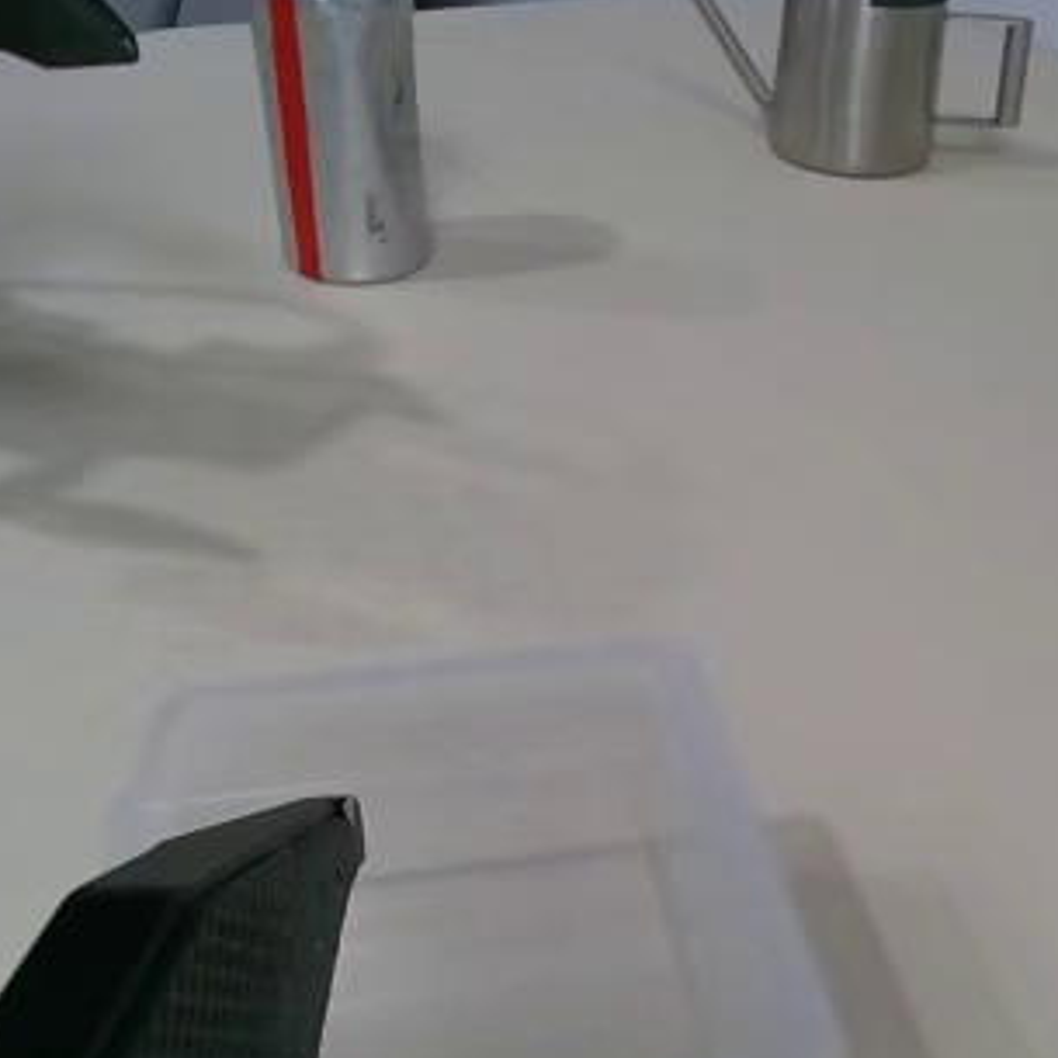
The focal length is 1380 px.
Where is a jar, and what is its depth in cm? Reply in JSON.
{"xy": [341, 88], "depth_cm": 44.4}
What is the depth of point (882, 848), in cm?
28.1
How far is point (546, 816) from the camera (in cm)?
28.1
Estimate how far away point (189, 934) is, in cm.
7.3
